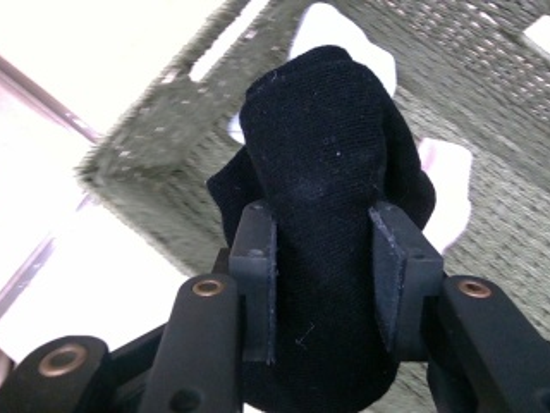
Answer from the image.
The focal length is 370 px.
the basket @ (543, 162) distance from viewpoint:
0.307 meters
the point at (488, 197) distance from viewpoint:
0.306 meters
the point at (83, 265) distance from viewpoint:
0.321 meters
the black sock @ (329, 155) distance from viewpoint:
0.090 meters
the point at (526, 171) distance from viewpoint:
0.307 meters
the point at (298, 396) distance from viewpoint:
0.095 meters
